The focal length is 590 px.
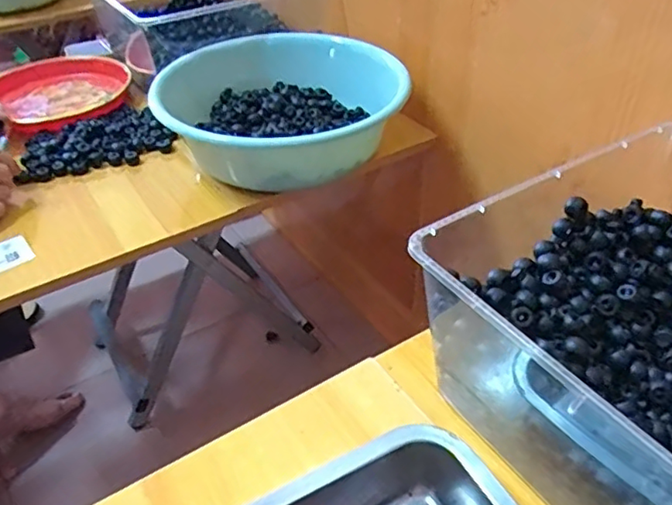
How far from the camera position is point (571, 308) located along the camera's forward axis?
1.443 ft

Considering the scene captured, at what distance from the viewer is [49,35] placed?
186.4 centimetres

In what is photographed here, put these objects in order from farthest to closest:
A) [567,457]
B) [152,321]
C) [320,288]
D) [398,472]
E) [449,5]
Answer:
[320,288] → [152,321] → [449,5] → [398,472] → [567,457]

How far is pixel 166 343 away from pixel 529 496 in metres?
0.705

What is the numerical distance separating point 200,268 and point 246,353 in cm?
54.7

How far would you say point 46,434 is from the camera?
1.008 meters

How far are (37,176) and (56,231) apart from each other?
0.069 m

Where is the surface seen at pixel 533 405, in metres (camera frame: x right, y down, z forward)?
(0.125, 0.097, 0.375)

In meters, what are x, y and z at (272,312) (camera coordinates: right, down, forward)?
(-0.141, 0.132, 1.306)

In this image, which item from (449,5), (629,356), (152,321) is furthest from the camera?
(152,321)

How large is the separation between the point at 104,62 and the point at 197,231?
442mm

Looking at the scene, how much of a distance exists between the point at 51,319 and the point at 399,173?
0.820 m

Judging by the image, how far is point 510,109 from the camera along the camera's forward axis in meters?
0.677

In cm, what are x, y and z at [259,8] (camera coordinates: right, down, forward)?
(-12.9, -41.3, 100.3)

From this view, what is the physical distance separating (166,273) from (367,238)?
0.497 meters

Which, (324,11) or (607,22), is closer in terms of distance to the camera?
(607,22)

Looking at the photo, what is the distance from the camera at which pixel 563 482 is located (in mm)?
360

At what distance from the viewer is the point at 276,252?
1.511 meters

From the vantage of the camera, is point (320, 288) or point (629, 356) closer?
point (629, 356)

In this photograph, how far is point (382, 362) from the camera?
49.7 cm

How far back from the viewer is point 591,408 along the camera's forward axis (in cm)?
36.0

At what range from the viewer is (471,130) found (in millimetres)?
731

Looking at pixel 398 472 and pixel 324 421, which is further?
pixel 324 421
